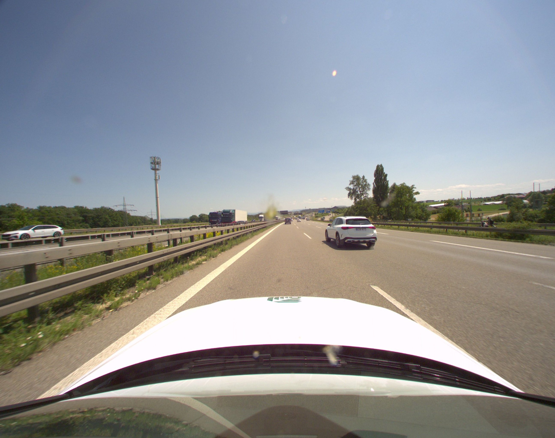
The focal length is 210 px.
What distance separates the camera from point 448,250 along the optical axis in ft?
29.9

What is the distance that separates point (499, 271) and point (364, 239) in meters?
4.03

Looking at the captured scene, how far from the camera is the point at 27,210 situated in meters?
38.8

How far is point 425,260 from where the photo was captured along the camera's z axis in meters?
7.23

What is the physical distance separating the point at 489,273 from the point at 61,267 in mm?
10768

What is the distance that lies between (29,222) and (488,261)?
205 feet

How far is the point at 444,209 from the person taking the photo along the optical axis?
4318 centimetres

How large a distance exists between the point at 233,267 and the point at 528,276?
25.5ft

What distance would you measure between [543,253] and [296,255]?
32.7ft

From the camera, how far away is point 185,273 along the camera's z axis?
601 centimetres

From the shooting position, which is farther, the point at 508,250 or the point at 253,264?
the point at 508,250

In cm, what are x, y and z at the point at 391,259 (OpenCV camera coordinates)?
(393, 149, 744)

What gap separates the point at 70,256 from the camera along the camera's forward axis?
346cm

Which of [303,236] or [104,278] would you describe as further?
[303,236]

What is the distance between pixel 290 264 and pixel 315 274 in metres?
1.52

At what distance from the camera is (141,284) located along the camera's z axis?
4.69m

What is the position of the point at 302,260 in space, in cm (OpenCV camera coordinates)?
(77, 154, 760)

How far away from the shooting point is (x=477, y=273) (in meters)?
5.50

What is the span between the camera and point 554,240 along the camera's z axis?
11.4m

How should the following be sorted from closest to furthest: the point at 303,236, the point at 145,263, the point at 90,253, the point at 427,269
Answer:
1. the point at 90,253
2. the point at 145,263
3. the point at 427,269
4. the point at 303,236

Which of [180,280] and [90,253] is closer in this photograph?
[90,253]

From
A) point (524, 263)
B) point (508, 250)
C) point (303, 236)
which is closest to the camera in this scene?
point (524, 263)

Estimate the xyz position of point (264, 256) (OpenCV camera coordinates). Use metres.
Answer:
(-0.69, 1.57, 8.62)
